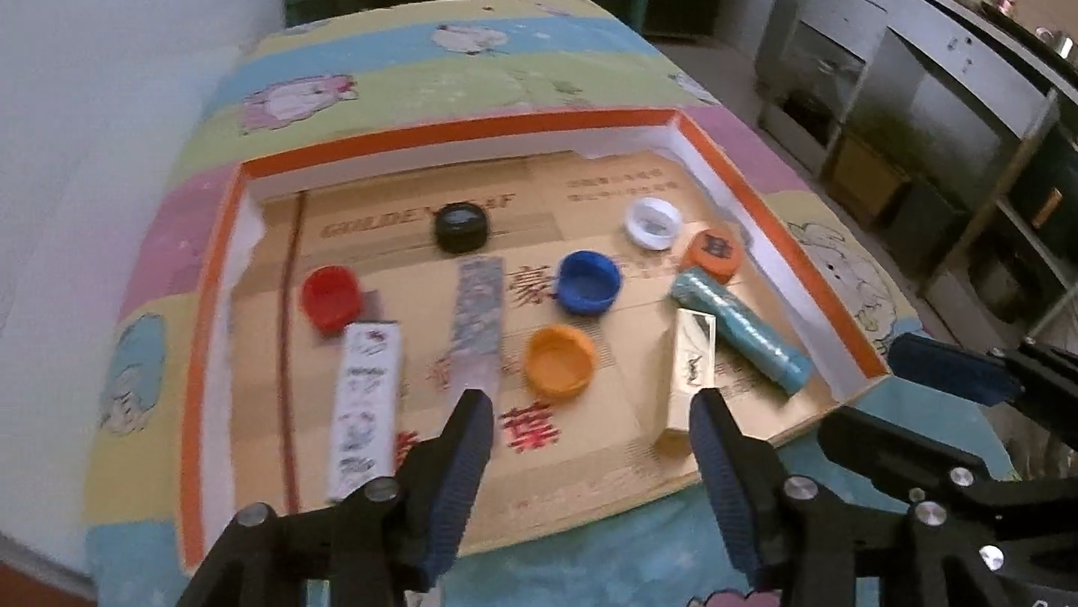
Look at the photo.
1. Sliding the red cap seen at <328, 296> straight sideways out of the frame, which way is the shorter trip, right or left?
left
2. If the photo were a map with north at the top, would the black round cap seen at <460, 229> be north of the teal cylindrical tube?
yes
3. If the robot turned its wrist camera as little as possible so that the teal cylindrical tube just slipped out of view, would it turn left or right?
left
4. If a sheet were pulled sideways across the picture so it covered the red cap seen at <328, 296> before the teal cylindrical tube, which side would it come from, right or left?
left
